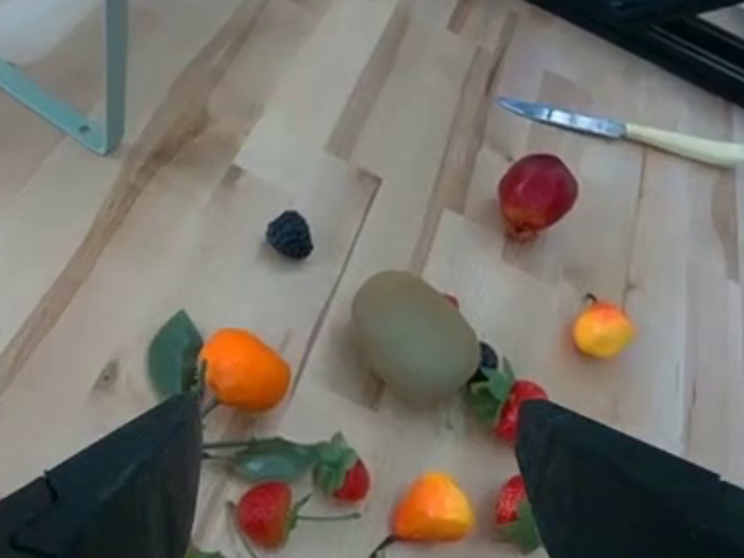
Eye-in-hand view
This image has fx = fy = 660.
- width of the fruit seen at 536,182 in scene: 5 centimetres
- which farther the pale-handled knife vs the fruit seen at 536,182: The pale-handled knife
